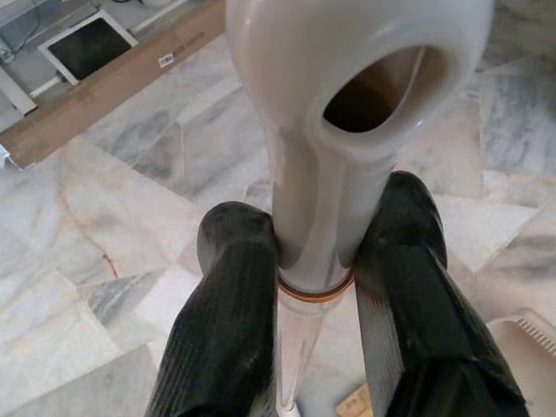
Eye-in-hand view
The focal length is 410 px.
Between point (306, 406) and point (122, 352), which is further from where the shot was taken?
Point (122, 352).
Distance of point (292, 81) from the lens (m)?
Roughly 0.083 metres.
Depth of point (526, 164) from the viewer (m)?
Roughly 0.947 metres.
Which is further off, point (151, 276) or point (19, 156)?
Point (19, 156).
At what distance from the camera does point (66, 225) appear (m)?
Roughly 1.061 metres.
